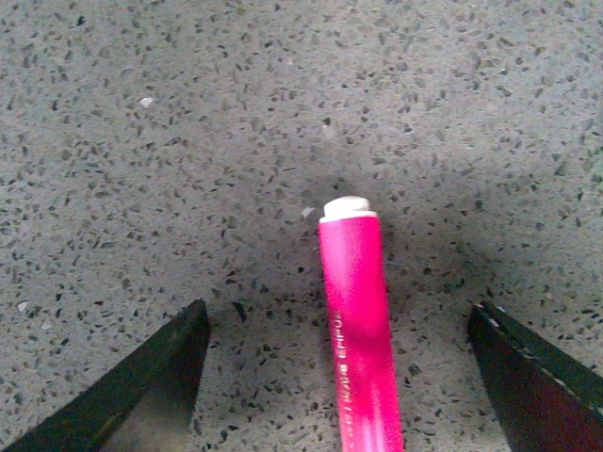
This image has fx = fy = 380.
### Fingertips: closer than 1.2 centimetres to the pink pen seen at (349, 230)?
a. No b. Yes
a. No

